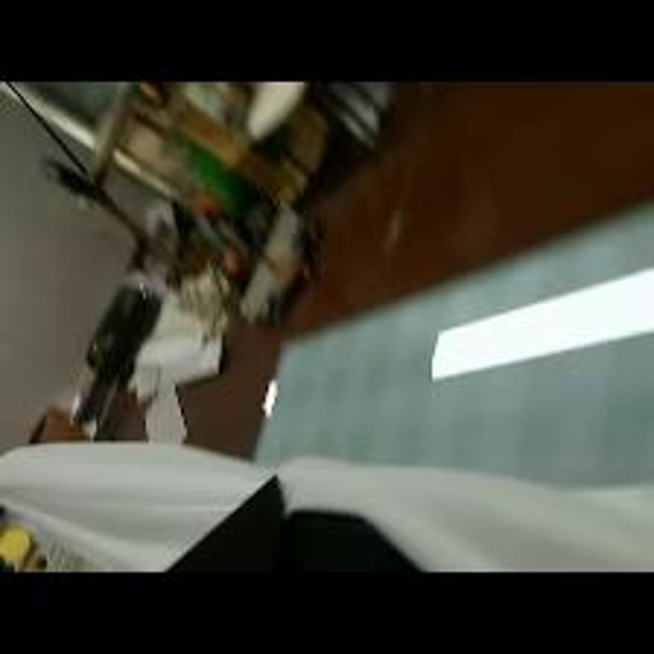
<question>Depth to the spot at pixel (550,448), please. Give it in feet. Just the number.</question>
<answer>1.6</answer>
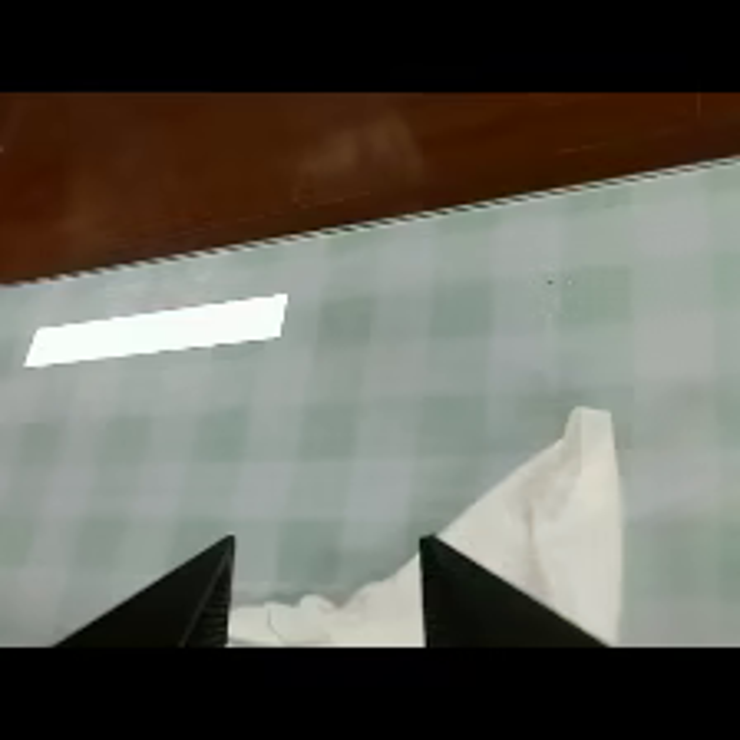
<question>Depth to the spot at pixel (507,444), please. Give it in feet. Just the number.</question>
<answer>1.3</answer>
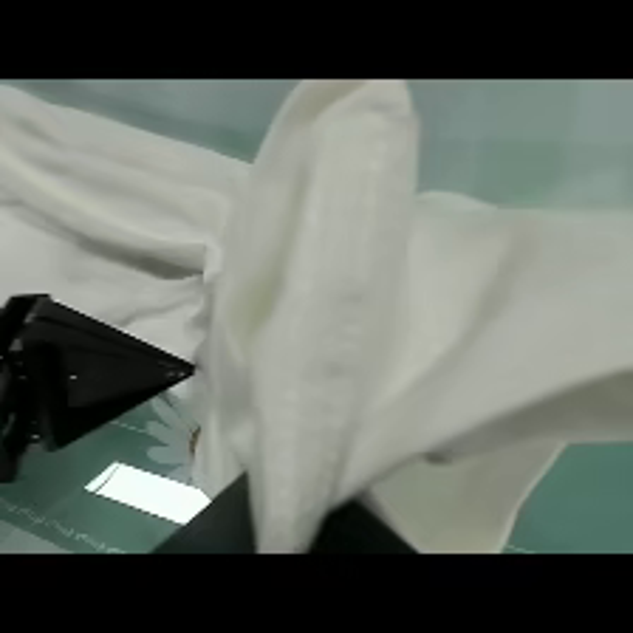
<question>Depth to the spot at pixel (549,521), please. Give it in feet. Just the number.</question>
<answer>1.1</answer>
